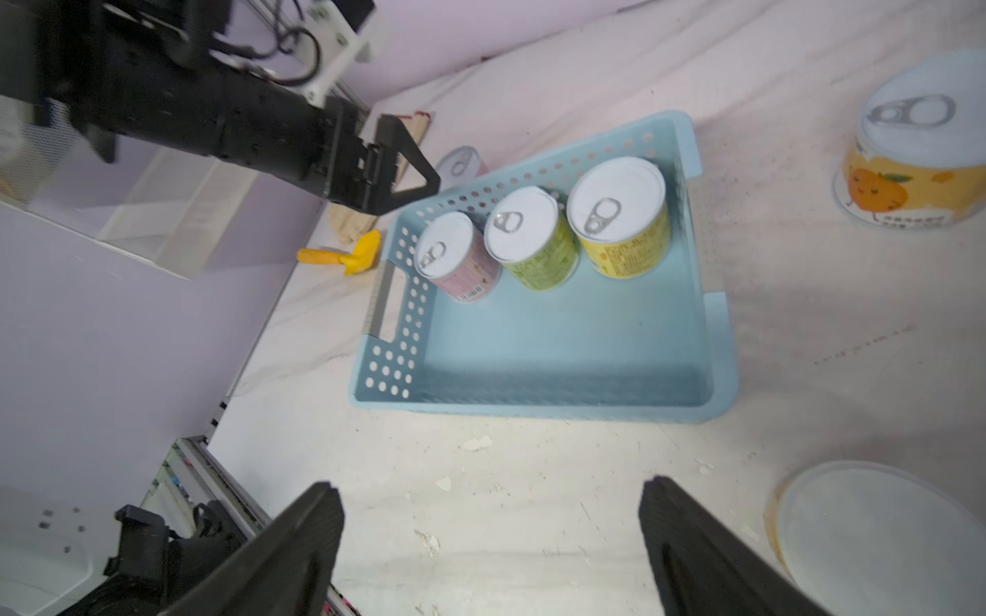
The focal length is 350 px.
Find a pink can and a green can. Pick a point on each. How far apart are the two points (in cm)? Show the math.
Pink can: pixel (453, 260), depth ≈ 34.6 cm
Green can: pixel (529, 236), depth ≈ 30.9 cm
Difference in the image plane ≈ 7.3 cm
Depth difference = 34.6 - 30.9 = 3.7 cm
Distance = √(difference in the image plane² + depth difference²) = √(7.3² + 3.7²) = 8.2 cm
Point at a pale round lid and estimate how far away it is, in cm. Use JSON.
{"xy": [618, 195], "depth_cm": 27.7}
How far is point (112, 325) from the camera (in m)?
0.538
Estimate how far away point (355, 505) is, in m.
0.370
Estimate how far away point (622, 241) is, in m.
0.263
